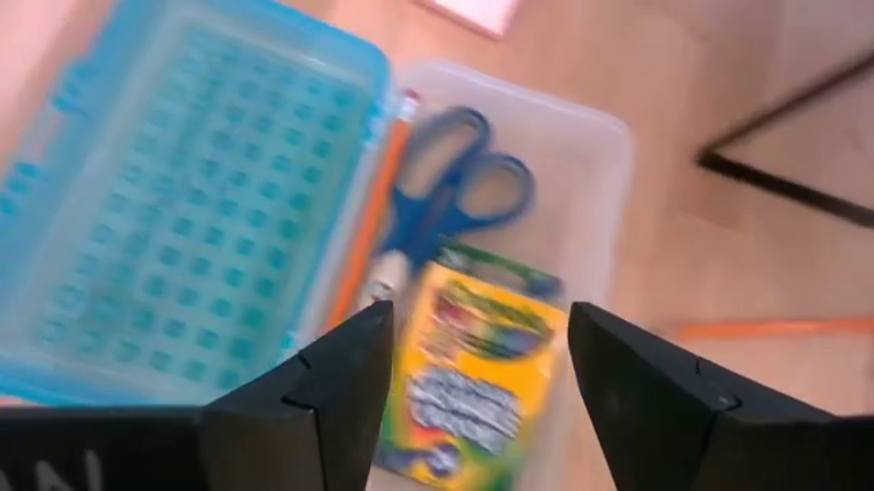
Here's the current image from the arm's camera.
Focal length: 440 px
What's the left/right, up/down, in/out move that gets the jaws onto the blue-handled scissors at (458, 184)? -> left 1 mm, up 5 mm and forward 154 mm
Sighting down the gripper, is the yellow-green crayon box at (470, 375) within 40 mm of that line? Answer yes or no. -> no
the orange pencil at (365, 224) less than 62 mm from the end effector fingertips
Answer yes or no. -> no
Determine the axial distance between the fingertips and the yellow-green crayon box at (470, 375). -> 76 mm
